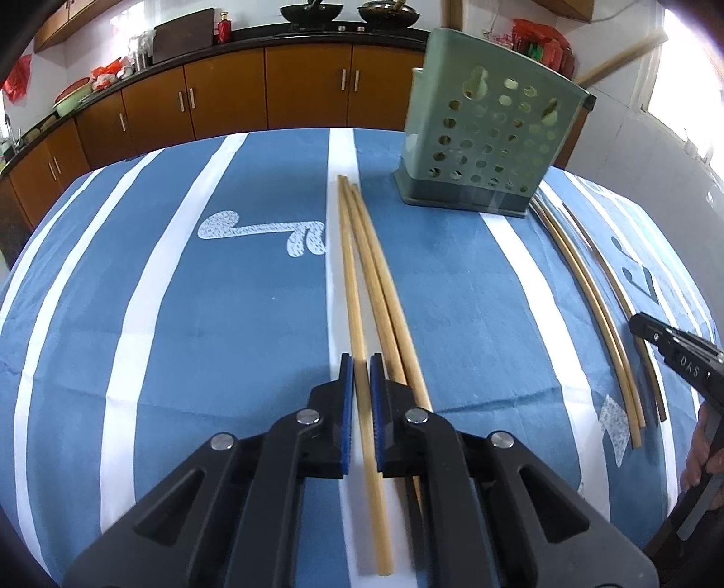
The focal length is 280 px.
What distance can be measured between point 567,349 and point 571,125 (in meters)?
0.178

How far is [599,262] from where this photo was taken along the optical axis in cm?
20.9

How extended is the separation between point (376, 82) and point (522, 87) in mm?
1202

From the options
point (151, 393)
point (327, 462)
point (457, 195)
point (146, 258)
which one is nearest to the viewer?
point (327, 462)

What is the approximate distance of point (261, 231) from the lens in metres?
0.183

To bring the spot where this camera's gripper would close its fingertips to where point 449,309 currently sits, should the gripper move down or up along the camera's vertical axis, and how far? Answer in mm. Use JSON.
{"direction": "up", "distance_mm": 27}

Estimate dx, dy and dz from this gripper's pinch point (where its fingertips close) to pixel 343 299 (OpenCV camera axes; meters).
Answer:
(-0.010, -0.032, 0.024)

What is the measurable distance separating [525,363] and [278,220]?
189mm

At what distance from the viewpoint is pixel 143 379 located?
11.1 centimetres

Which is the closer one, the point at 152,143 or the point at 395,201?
the point at 395,201

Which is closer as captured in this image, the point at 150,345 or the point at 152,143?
the point at 150,345

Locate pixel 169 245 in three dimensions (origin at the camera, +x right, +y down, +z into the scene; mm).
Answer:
(-142, -37, 169)

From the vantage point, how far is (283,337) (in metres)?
0.137

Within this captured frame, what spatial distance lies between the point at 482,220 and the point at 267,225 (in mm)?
173

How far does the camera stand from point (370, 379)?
0.108 meters

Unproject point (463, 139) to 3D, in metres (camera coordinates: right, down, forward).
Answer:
(0.074, -0.113, 0.170)

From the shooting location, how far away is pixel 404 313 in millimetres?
152

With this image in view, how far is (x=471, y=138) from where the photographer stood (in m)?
0.168

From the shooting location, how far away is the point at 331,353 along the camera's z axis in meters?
0.134

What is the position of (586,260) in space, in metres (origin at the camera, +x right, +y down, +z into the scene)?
(0.222, -0.035, 0.207)

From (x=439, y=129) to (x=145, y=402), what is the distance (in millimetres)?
246

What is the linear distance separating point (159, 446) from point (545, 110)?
319 millimetres

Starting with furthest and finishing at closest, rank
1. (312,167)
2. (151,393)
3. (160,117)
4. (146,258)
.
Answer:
1. (160,117)
2. (312,167)
3. (146,258)
4. (151,393)

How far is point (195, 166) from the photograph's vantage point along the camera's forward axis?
239 mm

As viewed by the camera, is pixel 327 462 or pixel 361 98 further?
pixel 361 98

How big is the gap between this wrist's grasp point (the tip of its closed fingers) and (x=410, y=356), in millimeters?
25

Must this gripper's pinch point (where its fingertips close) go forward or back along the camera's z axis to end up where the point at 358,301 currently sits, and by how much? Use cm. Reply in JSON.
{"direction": "forward", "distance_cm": 2.1}
